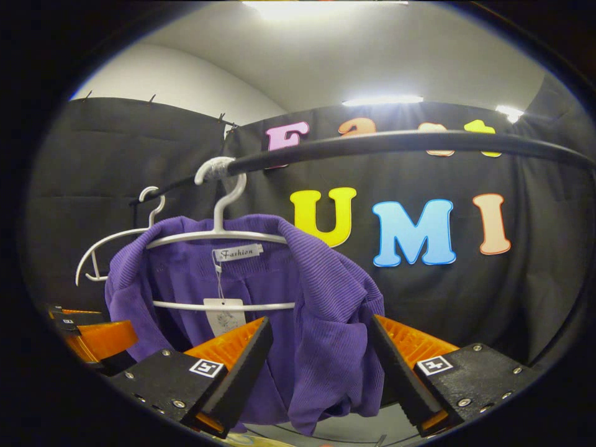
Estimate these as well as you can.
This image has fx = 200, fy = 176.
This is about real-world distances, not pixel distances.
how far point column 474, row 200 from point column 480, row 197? 38 millimetres
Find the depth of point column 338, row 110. 946 millimetres
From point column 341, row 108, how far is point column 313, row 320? 1159 millimetres
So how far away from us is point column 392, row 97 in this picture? 2139 millimetres
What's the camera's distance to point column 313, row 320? 196 millimetres
